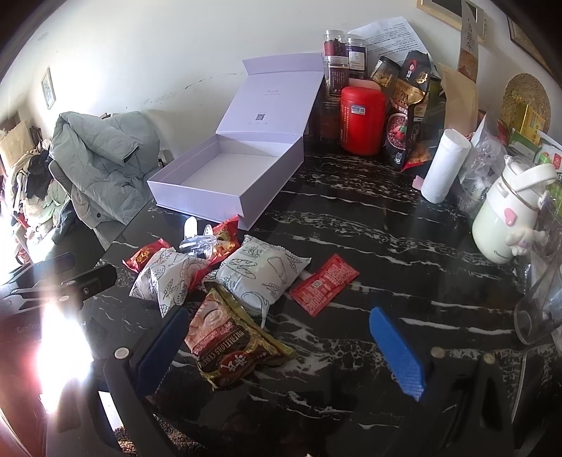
After a quarter turn clockwise of the image, which of the red sachet at <317, 291> or the red canister lies closer to the left edge? -> The red sachet.
Consider two claims. First: the red canister is farther from the lens than the red sachet at <317, 291>. Second: the red sachet at <317, 291> is farther from the lens than the red canister. Which one is correct, the first claim or the second claim? -> The first claim.
Shooting from very close at one fixed distance, which of the red sachet at <317, 291> or the red canister would need fewer photos stitched together to cover all of it? -> The red sachet.
Which of the red canister or the red sachet at <317, 291> has the larger y coordinate if y increases downward in the image? -> The red sachet.
